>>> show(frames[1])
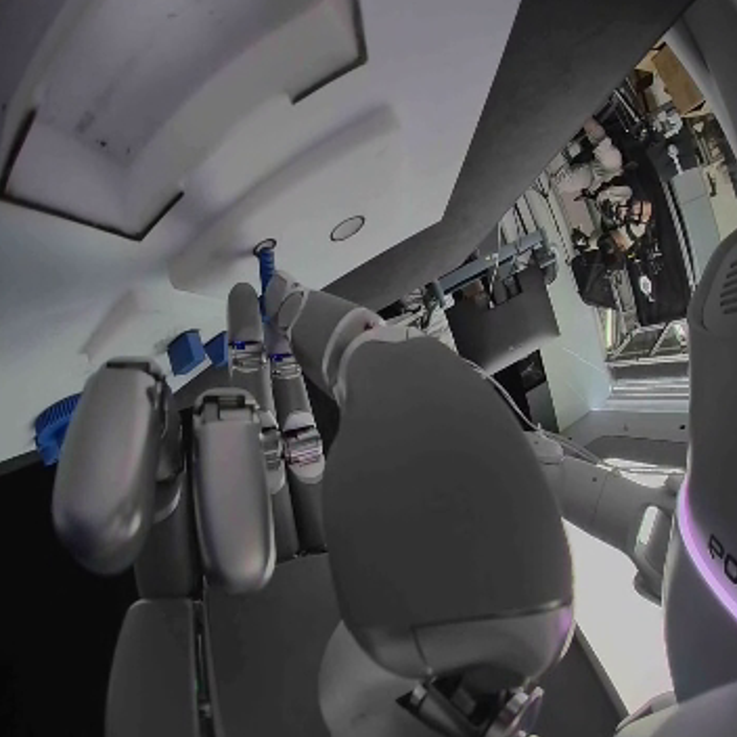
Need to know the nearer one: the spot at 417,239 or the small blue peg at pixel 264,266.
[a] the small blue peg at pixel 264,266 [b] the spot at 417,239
[a] the small blue peg at pixel 264,266

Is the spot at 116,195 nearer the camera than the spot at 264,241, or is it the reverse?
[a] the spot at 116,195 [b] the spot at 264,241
[a] the spot at 116,195

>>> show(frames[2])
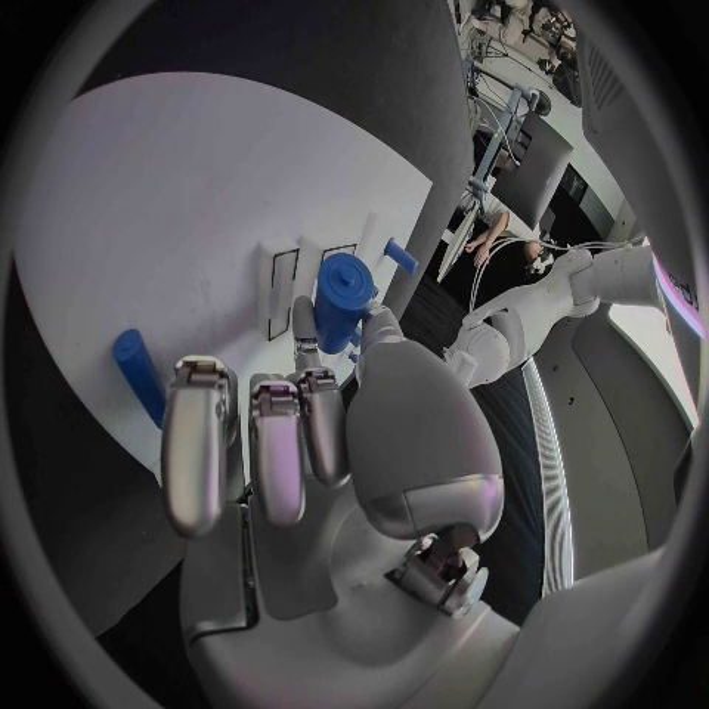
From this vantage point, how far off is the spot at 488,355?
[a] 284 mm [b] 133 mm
[a] 284 mm

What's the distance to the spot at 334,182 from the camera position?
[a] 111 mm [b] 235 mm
[a] 111 mm

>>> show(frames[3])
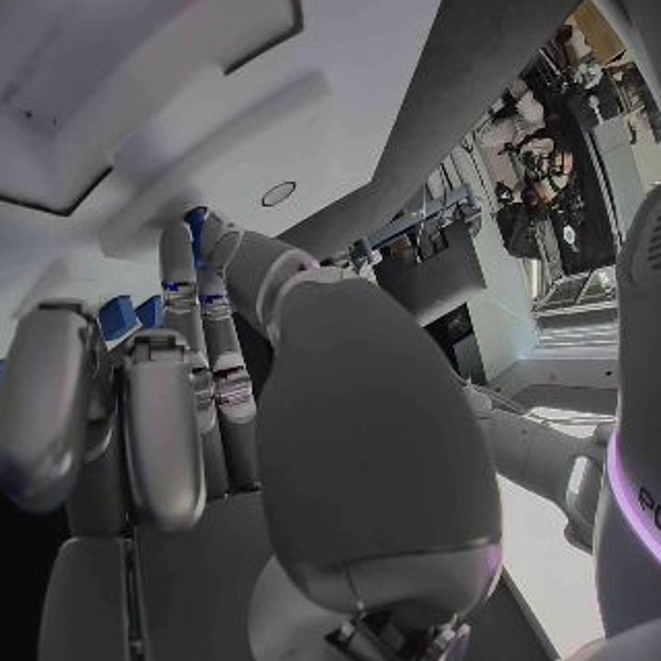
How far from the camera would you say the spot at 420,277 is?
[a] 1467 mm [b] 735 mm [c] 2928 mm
[a] 1467 mm

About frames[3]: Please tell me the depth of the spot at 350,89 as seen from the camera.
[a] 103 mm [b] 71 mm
[a] 103 mm

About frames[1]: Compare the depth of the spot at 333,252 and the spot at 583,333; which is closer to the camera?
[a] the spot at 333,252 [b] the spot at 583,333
[a] the spot at 333,252

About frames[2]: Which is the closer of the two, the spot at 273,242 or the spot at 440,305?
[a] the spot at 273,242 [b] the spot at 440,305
[a] the spot at 273,242

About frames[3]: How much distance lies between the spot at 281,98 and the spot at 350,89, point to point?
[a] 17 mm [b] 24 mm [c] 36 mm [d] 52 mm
[c] 36 mm

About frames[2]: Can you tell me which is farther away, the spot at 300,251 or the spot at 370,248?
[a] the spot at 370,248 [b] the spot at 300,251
[a] the spot at 370,248

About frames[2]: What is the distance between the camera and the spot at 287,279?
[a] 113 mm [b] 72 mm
[a] 113 mm

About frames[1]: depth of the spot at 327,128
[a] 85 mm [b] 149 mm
[a] 85 mm

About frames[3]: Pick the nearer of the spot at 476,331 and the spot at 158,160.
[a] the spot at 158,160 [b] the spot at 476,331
[a] the spot at 158,160

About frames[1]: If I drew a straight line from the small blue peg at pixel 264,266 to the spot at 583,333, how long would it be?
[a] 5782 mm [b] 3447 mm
[b] 3447 mm

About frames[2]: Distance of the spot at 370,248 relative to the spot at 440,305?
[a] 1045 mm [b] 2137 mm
[b] 2137 mm

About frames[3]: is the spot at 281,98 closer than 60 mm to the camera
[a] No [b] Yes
[a] No

